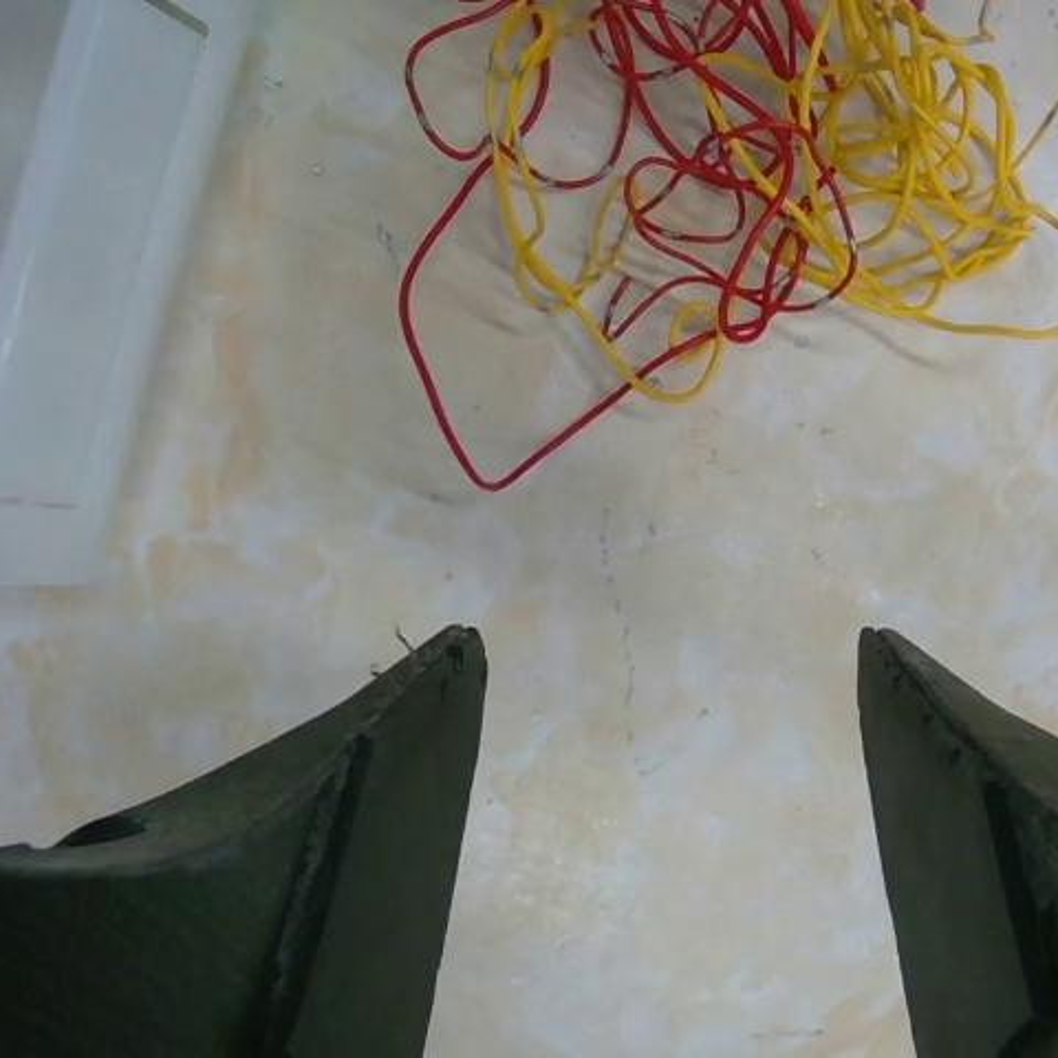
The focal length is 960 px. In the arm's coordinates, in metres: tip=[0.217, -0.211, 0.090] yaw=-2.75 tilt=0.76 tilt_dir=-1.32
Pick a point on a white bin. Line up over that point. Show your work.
White bin: pixel (71, 89)
Spot straight below the gripper: (621, 569)
Offset right in the image ≈ -0.096 m
Offset up in the image ≈ 0.090 m
Image right, in the arm's axes = (cos(yaw), sin(yaw)) = (cos(-2.75), sin(-2.75)) = (-0.924, -0.382)
Image up, in the arm's axes = (-sin(yaw), cos(yaw)) = (0.382, -0.924)
Move = offset right × image right + offset up × image up = -0.096 × (-0.924, -0.382) + 0.090 × (0.382, -0.924) = (0.123, -0.046) m
New position = tip + move = (0.217, -0.211) + (0.123, -0.046) = (0.340, -0.257) m
Length of the move = √(0.123² + (-0.046)²) = 0.131 m
Lined up already (within 0.02 m)? 0.131 ≥ 0.02, so no
